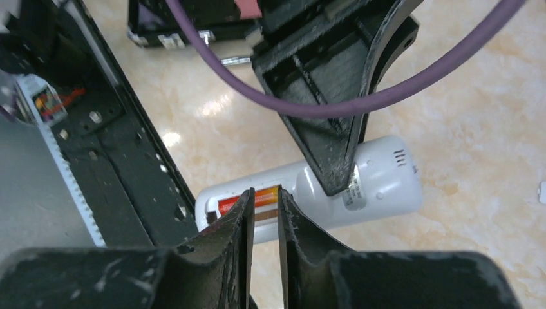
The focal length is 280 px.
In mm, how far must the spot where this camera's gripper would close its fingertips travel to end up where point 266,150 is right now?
219

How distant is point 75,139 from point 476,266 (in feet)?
1.512

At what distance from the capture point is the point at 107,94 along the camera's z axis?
1.271 ft

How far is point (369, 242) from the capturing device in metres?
0.338

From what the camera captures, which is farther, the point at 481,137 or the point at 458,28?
the point at 458,28

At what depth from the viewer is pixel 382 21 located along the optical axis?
5.64 inches

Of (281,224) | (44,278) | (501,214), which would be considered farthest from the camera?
(501,214)

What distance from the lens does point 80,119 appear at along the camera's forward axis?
1.255 feet

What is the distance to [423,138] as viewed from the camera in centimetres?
35.4

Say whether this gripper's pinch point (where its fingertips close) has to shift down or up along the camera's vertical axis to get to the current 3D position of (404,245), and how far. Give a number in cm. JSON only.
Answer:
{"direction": "down", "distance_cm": 8.7}

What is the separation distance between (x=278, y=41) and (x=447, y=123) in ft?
0.977

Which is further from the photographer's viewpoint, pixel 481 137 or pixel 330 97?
pixel 481 137

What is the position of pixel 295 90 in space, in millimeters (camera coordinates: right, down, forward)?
(13, -38, 161)

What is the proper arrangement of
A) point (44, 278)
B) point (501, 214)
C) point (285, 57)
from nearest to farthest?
point (44, 278)
point (285, 57)
point (501, 214)

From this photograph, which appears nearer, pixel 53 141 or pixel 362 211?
pixel 362 211

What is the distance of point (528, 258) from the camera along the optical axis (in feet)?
1.055

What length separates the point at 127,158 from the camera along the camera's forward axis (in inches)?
14.77

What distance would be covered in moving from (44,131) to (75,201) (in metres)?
0.115

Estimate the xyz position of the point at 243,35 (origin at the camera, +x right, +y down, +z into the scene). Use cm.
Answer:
(-4.0, -16.5, 37.8)

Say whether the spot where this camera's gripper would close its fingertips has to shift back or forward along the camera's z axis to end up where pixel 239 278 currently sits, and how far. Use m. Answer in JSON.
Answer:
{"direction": "back", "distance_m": 0.062}

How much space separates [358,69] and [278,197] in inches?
3.21

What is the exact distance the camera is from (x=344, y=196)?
15.2 cm

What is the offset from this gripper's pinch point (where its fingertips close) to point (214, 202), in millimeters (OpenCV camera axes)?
(-34, 9, 30)

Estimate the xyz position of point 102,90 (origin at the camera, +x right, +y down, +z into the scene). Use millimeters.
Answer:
(-240, -93, 389)

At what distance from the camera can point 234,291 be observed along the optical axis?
74mm

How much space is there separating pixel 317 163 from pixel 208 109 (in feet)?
0.869

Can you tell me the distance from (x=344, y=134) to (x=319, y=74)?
0.038m
